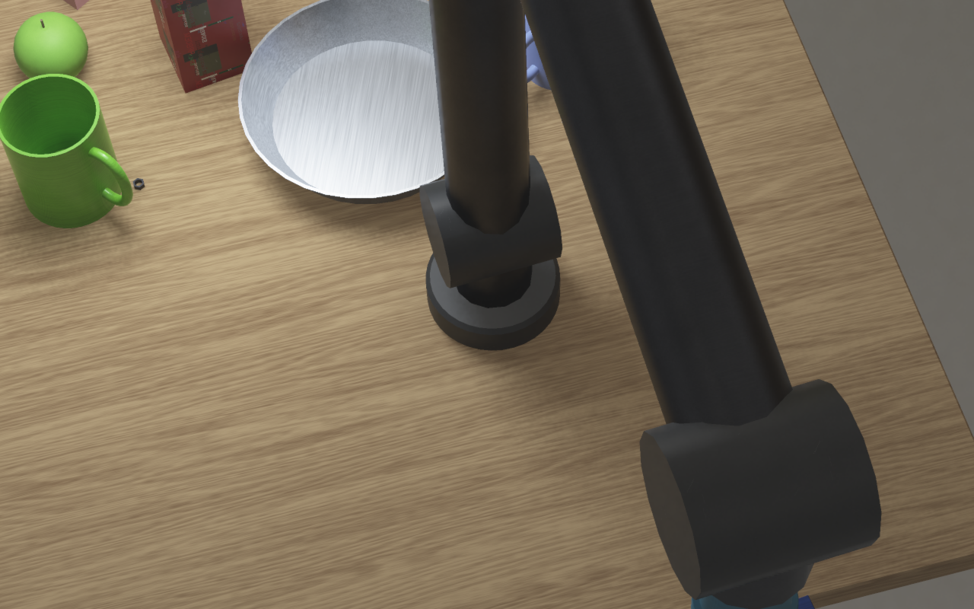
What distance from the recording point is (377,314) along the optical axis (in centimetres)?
178.1

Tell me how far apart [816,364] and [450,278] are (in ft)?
1.103

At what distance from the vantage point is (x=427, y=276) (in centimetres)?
176.1

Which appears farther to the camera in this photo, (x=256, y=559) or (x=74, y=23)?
(x=74, y=23)

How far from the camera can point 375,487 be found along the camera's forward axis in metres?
1.691

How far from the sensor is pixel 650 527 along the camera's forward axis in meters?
1.665

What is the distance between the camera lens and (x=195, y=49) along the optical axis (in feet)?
6.131

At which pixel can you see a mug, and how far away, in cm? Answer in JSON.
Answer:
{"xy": [71, 172], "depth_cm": 176.9}

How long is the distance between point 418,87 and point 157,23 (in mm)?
260

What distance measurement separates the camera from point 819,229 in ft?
5.954

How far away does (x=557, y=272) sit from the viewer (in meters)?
1.759

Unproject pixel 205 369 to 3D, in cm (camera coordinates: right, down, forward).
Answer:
(-24.6, 5.7, 175.6)

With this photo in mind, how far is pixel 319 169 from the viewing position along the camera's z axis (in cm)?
185.9

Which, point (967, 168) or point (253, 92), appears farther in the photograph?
point (967, 168)

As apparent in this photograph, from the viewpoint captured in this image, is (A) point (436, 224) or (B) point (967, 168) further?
(B) point (967, 168)

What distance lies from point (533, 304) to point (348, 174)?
0.778 ft

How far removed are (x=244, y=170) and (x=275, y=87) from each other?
0.092 meters

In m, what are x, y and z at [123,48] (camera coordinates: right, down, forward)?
(-0.353, -0.249, 1.946)
